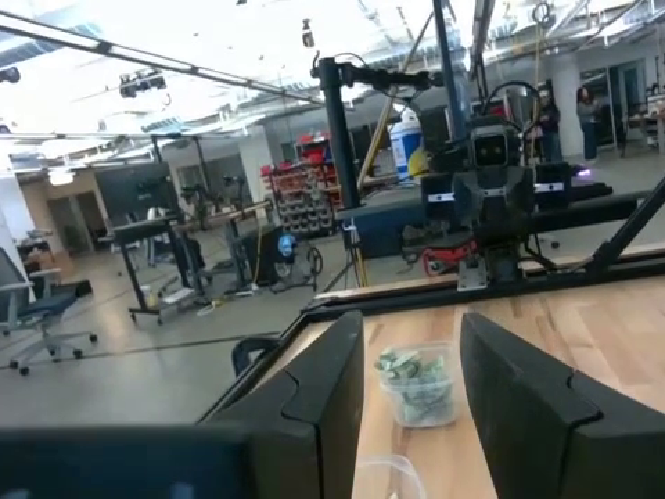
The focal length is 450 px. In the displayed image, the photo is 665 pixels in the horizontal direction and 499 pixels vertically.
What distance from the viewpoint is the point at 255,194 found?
14.165 feet

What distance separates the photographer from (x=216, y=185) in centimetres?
432.3

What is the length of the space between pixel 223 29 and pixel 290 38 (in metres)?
0.563

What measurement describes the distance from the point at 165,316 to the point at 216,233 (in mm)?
941

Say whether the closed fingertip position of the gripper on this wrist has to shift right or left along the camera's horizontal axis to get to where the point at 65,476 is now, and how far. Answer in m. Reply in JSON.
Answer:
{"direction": "left", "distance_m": 0.041}

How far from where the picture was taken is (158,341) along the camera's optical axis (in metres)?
2.894

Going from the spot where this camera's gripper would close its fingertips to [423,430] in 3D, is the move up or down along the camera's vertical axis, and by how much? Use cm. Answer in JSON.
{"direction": "down", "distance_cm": 12.9}

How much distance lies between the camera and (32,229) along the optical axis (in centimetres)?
422.2

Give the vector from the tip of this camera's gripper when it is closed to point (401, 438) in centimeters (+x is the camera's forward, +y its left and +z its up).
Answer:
(25.3, -3.7, -13.5)

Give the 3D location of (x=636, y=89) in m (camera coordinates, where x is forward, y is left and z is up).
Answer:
(3.529, -2.550, 1.345)

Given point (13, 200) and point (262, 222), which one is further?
point (13, 200)

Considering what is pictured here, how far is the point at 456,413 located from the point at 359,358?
32.5 cm

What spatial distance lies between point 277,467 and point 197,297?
3662 millimetres

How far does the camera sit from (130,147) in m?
4.367

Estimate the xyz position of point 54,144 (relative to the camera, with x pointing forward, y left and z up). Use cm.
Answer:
(427.2, 249.7, 94.6)

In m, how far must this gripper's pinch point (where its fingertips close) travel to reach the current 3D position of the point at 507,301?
0.499

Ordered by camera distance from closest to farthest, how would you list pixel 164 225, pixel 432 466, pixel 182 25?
pixel 432 466
pixel 164 225
pixel 182 25

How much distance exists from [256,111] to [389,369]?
416.6cm

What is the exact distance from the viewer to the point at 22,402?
254.2cm

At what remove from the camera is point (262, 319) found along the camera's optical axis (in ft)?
9.209

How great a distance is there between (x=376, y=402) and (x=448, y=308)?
0.821ft

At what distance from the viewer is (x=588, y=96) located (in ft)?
11.917

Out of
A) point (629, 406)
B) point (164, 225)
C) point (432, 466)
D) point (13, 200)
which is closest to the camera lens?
point (629, 406)

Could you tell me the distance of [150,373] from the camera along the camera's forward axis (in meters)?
2.481

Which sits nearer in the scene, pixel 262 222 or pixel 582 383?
pixel 582 383

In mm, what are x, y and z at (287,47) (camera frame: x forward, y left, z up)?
(4071, 393, 1805)

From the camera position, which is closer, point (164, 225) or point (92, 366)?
point (92, 366)
